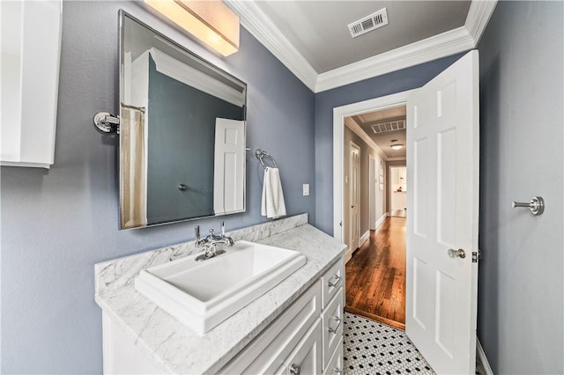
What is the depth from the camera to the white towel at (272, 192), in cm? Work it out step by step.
Edge pixels: (273, 167), (273, 218)
Actual size across the line of sight: about 36.5 cm
Size in the image = 218 - 167 = 51 px
Focal length: about 210 px
Depth = focal length * actual size / size in the image = 210 * 36.5 / 51 = 150.3 cm
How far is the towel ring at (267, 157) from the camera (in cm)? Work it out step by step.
Edge pixels: (258, 148), (272, 167)
Actual size across the line of sight: about 17.2 cm
Size in the image = sqrt((272 - 258)^2 + (167 - 148)^2) = 24 px
Depth = focal length * actual size / size in the image = 210 * 17.2 / 24 = 150.5 cm
